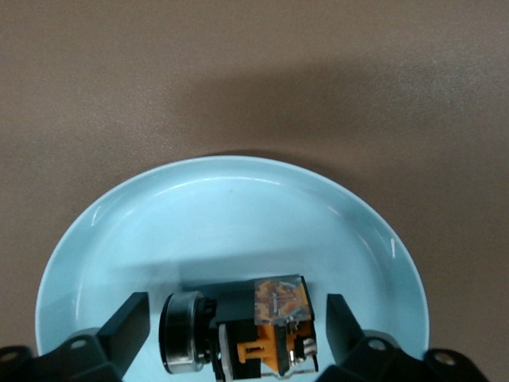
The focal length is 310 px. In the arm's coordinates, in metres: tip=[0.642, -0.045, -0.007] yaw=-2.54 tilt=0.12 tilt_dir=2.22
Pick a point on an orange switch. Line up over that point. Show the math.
Orange switch: at (262, 330)
Where the gripper would land: (237, 310)
Error right in the image: about 0.013 m
Error up in the image: about 0.013 m, after correcting for the viewing angle (in raw pixels, the point is below the landing spot)
Image right, in the arm's axes = (cos(yaw), sin(yaw)) = (cos(-2.54), sin(-2.54)) = (-0.824, -0.566)
Image up, in the arm's axes = (-sin(yaw), cos(yaw)) = (0.566, -0.824)
Move = error right * image right + error up * image up = 0.013 * (-0.824, -0.566) + 0.013 * (0.566, -0.824) = (-0.003, -0.018) m
Goal = tip + move = (0.642, -0.045) + (-0.003, -0.018) = (0.639, -0.063) m
Length of the move = sqrt((-0.003)^2 + (-0.018)^2) = 0.018 m
Lined up before moving (within 0.02 m)? 0.018 < 0.02, so yes
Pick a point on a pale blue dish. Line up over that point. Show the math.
Pale blue dish: at (199, 215)
Where the gripper would land: (237, 310)
Error right in the image: about -0.015 m
Error up in the image: about 0.055 m
Image right, in the arm's axes = (cos(yaw), sin(yaw)) = (cos(-2.54), sin(-2.54)) = (-0.824, -0.566)
Image up, in the arm's axes = (-sin(yaw), cos(yaw)) = (0.566, -0.824)
Move = error right * image right + error up * image up = -0.015 * (-0.824, -0.566) + 0.055 * (0.566, -0.824) = (0.043, -0.037) m
Goal = tip + move = (0.642, -0.045) + (0.043, -0.037) = (0.685, -0.082) m
Length of the move = sqrt(0.043^2 + (-0.037)^2) = 0.057 m
Lined up before moving (within 0.02 m)? 0.057 >= 0.02, so no
